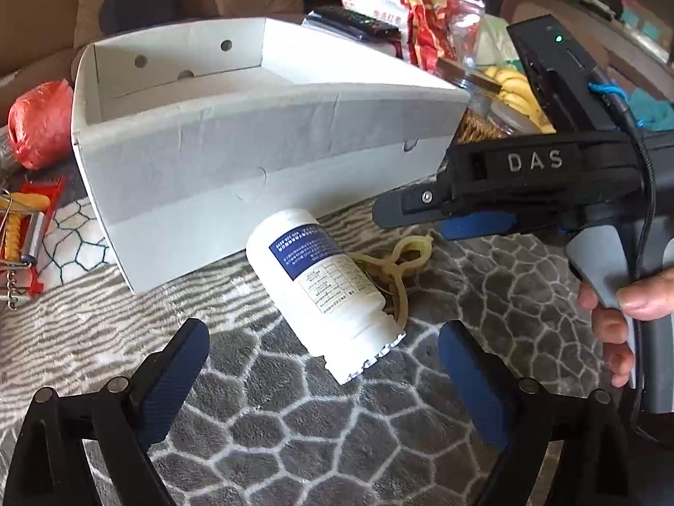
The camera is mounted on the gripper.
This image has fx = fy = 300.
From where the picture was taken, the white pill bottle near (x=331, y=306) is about 13.3 cm away.
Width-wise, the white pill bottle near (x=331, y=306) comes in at 4.4 cm.
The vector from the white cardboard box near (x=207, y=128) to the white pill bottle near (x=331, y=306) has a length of 9.6 cm.
